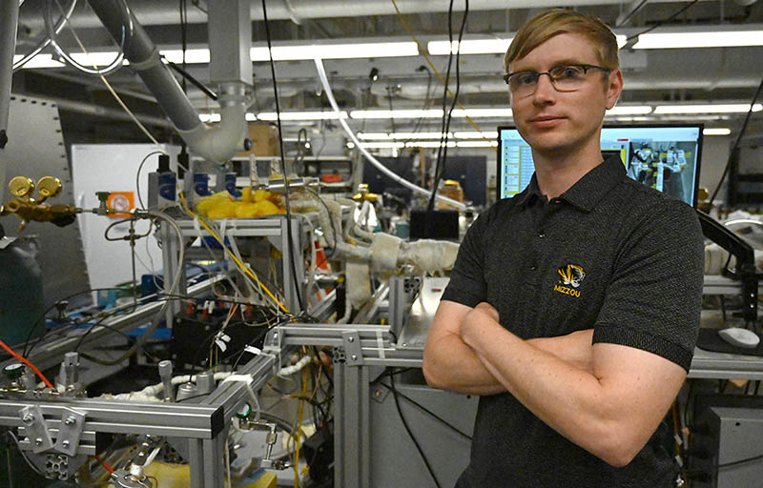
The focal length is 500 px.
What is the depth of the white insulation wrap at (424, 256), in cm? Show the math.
Opposite edges: (398, 253), (456, 258)
Physical size ≈ 20.4 cm
Size in the image = √((456 − 398)² + (258 − 253)²) = 58 px
Distance = focal length × physical size / size in the image = 500 × 20.4 / 58 = 175.9 cm
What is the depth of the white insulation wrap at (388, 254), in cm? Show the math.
Opposite edges: (385, 233), (385, 270)
Physical size ≈ 13.0 cm
Size in the image = 270 − 233 = 37 px
Distance = focal length × physical size / size in the image = 500 × 13.0 / 37 = 175.7 cm
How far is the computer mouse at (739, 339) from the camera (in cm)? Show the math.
Opposite edges: (718, 334), (760, 340)
Physical size ≈ 11.8 cm
Size in the image = √((760 − 718)² + (340 − 334)²) = 42 px
Distance = focal length × physical size / size in the image = 500 × 11.8 / 42 = 140.5 cm
